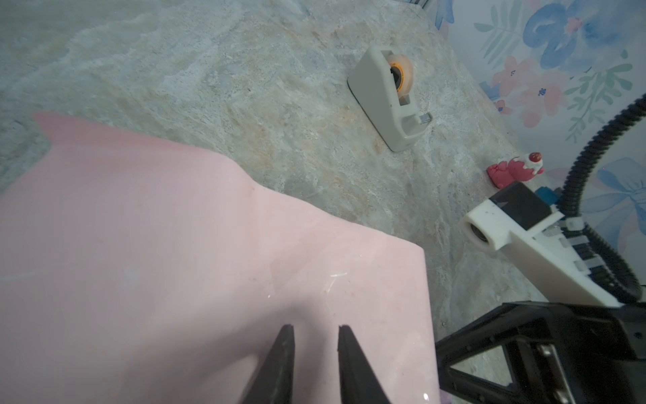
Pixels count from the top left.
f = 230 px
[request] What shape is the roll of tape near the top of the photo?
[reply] Round, like a ring
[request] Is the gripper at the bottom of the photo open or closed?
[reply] Slightly open
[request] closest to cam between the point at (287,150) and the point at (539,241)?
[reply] point at (539,241)
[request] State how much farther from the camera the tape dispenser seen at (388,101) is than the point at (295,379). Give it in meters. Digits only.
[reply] 0.176
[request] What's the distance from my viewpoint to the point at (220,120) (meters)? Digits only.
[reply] 0.213
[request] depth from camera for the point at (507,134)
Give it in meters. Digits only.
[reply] 0.454
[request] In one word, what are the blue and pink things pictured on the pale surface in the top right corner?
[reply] Flowers
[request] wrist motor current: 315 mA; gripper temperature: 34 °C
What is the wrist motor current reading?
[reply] 315 mA
